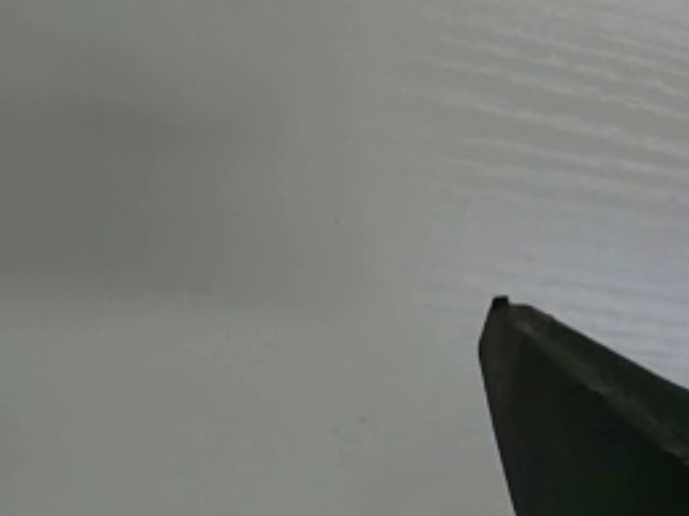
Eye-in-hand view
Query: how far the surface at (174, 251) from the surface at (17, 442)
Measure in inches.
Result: 2.7
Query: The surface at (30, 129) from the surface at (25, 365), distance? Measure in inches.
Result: 2.4
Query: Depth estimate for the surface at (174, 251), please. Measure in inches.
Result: 9.6
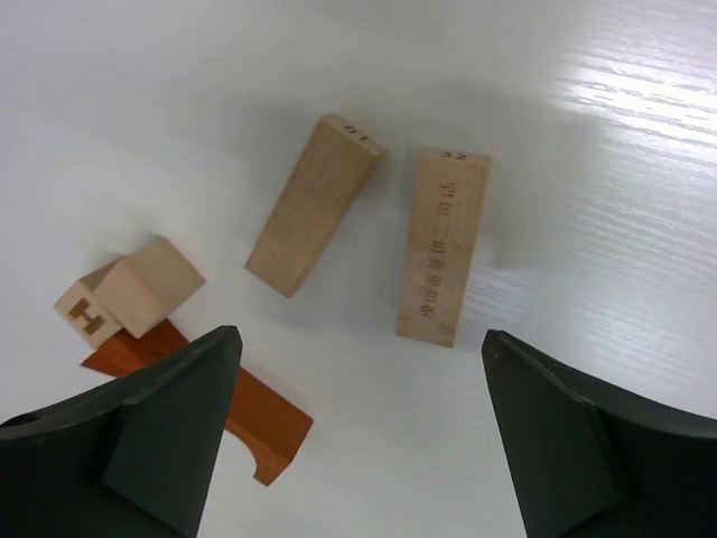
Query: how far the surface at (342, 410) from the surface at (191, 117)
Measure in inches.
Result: 6.1
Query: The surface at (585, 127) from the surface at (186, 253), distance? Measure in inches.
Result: 6.9
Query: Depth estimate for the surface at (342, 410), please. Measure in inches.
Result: 8.9
